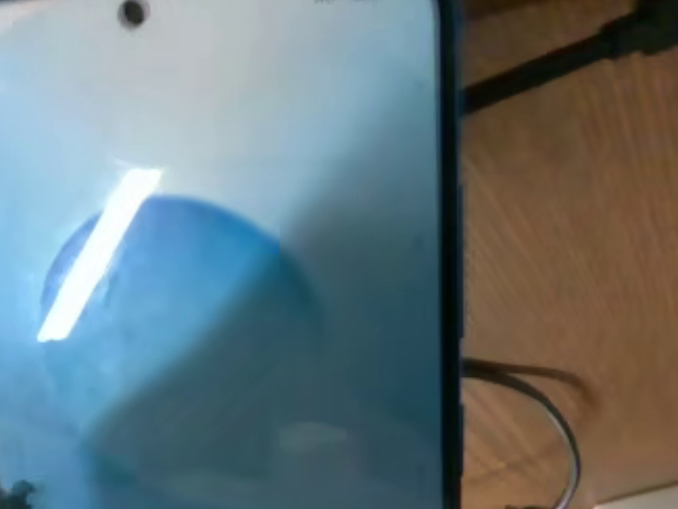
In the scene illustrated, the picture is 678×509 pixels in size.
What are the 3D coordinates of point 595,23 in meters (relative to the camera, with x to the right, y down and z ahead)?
(0.047, -0.042, 0.132)

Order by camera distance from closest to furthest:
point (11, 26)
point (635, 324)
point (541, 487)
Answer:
1. point (11, 26)
2. point (635, 324)
3. point (541, 487)

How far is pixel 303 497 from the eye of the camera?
86mm

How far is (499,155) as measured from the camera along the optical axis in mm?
157

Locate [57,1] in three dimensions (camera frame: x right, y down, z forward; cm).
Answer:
(-2.8, -2.5, 6.7)

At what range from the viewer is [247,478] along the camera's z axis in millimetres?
85

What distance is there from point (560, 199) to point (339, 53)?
4.65 inches

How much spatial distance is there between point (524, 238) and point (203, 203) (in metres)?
0.129

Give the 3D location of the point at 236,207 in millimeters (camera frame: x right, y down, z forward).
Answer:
(-11, -5, 73)

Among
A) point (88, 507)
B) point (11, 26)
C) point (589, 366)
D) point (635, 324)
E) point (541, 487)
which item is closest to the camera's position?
point (11, 26)

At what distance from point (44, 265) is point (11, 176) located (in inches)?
0.42

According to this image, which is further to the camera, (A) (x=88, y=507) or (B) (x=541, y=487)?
(B) (x=541, y=487)

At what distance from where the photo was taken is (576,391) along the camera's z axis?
0.277 meters

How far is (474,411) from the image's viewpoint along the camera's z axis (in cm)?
28.1

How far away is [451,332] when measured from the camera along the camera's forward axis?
0.079 metres

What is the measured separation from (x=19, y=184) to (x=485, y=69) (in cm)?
9.4

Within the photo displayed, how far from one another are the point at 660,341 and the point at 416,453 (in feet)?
0.653

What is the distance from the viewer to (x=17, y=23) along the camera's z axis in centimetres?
6.7

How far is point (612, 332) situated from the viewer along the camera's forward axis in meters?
0.239

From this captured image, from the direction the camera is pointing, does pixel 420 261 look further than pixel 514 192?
No

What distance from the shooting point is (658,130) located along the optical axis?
160mm

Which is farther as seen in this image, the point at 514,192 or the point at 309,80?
the point at 514,192

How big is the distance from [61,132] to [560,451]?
0.324 metres
